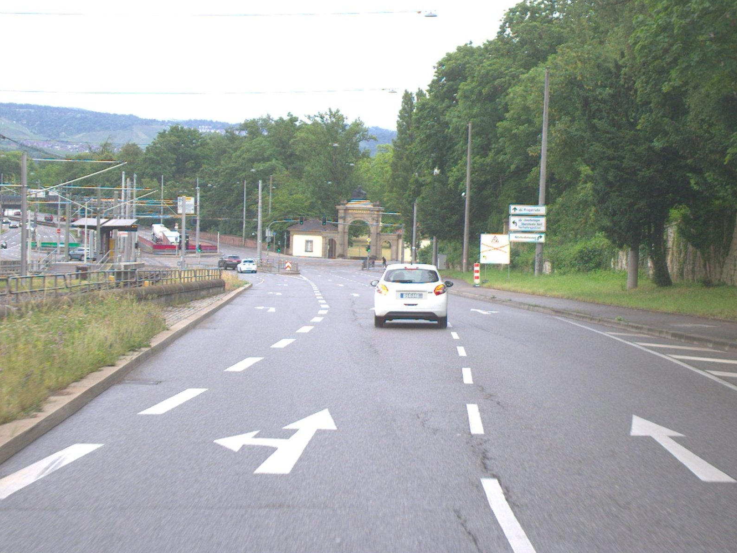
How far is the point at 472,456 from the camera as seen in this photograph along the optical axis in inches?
513

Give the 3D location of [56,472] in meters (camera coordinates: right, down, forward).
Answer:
(-2.29, 1.43, 11.66)

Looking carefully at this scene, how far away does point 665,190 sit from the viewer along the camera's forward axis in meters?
54.0

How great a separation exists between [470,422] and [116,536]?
6980mm

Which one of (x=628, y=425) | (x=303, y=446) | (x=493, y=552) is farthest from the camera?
(x=628, y=425)

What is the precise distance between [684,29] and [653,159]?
726 inches

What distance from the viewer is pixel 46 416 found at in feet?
45.9

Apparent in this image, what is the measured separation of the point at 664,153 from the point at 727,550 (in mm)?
45017

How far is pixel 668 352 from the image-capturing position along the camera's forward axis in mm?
28998

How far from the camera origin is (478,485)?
11.3 metres

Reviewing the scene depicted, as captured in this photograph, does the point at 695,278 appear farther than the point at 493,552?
Yes

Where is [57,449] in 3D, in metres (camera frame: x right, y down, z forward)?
(-2.57, 1.42, 13.14)

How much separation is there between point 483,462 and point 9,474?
364cm

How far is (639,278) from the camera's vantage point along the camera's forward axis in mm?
67658

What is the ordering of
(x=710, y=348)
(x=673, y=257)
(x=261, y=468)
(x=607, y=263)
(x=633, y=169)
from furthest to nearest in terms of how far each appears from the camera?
1. (x=607, y=263)
2. (x=673, y=257)
3. (x=633, y=169)
4. (x=710, y=348)
5. (x=261, y=468)

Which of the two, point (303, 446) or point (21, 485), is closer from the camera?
point (21, 485)

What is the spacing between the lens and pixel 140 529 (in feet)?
30.1

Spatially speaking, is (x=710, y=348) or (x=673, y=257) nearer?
(x=710, y=348)

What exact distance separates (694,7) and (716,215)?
1989 centimetres

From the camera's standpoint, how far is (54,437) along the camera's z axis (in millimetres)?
13693

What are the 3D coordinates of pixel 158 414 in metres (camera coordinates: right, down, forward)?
(-2.15, 1.40, 16.27)

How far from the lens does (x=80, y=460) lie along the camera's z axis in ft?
40.7

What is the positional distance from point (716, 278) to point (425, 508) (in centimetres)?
5064
